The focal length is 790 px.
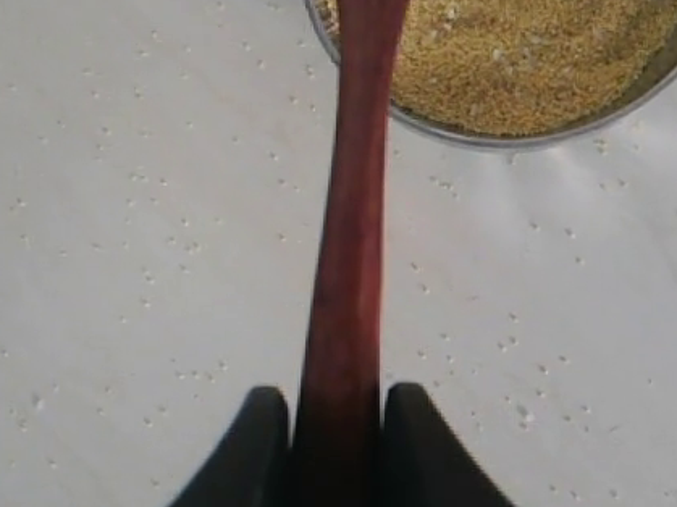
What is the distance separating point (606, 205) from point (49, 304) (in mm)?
237

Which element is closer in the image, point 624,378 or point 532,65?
point 532,65

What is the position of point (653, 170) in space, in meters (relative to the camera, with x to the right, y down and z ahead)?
(0.120, -0.032, 0.305)

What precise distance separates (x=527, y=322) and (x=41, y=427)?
0.695 feet

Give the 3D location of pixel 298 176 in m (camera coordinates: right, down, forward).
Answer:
(-0.017, -0.032, 0.330)

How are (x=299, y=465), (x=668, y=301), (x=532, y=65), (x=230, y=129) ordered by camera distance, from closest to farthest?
(x=299, y=465) → (x=532, y=65) → (x=668, y=301) → (x=230, y=129)

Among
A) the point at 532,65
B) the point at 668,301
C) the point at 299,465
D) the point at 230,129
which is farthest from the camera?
the point at 230,129

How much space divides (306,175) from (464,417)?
0.383 ft

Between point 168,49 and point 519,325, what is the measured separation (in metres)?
0.19

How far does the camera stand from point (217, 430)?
0.34 metres

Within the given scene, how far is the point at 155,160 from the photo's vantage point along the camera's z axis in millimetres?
341

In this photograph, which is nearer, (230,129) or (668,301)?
(668,301)

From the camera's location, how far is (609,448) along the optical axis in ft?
1.01

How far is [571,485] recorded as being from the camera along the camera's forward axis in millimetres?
311

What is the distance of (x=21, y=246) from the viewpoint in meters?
0.35

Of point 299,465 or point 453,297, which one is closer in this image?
point 299,465

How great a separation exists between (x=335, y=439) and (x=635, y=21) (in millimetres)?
220

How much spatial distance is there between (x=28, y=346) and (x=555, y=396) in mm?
223

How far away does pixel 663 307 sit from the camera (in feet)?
1.00

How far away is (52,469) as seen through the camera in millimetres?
349

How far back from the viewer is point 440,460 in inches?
3.71

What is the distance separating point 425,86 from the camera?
0.906 ft

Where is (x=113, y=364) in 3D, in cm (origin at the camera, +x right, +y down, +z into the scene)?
(-9.6, 4.7, 34.4)
